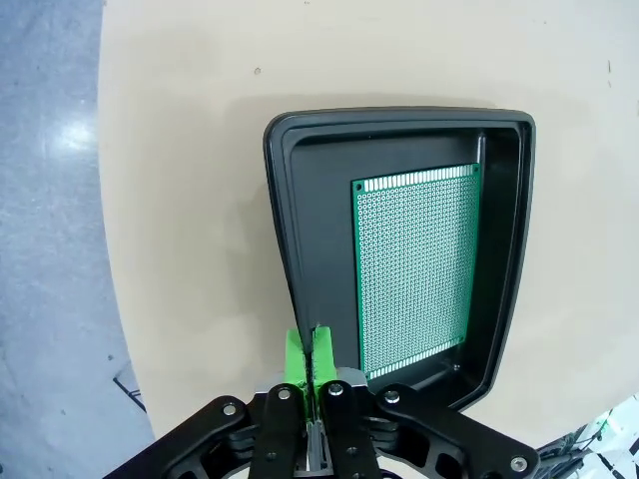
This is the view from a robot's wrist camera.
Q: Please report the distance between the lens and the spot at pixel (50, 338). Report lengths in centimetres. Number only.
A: 99.9
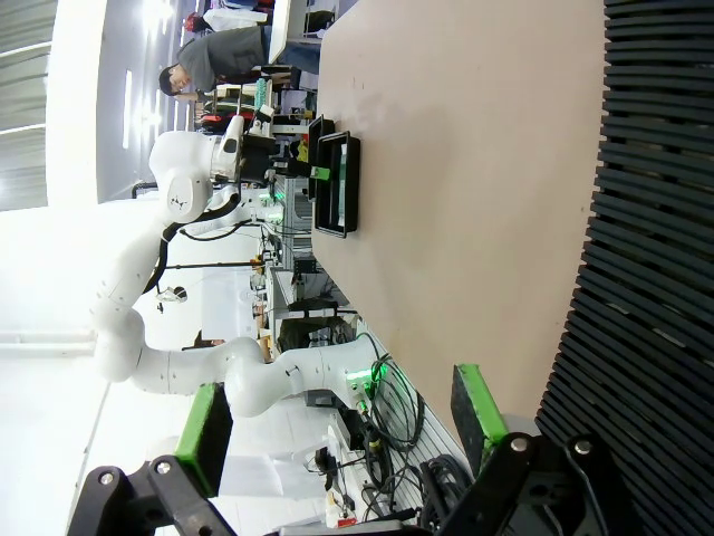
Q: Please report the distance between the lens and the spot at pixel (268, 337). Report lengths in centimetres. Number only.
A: 269.3
